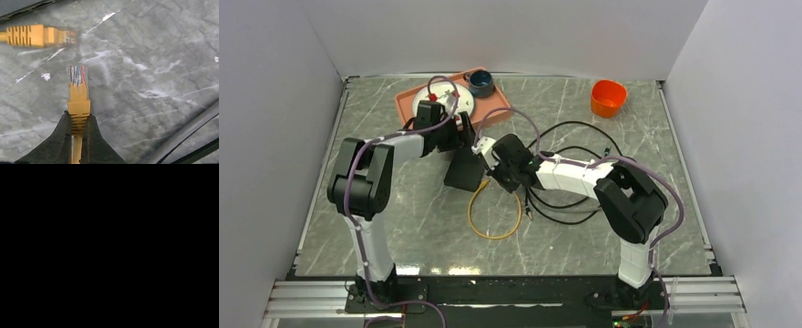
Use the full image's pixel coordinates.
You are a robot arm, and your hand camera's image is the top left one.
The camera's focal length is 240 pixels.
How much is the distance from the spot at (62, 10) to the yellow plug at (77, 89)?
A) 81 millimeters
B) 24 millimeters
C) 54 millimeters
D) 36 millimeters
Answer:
C)
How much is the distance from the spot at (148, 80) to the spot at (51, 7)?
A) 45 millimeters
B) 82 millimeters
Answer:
B)
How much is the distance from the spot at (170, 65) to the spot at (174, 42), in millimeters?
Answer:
16 millimeters
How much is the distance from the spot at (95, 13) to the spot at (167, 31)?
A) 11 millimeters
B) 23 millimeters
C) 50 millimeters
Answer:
C)
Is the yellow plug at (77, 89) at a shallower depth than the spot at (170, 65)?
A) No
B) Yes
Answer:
B)
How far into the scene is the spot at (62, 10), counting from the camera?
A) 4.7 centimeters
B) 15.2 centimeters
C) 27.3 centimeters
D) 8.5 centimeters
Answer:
B)
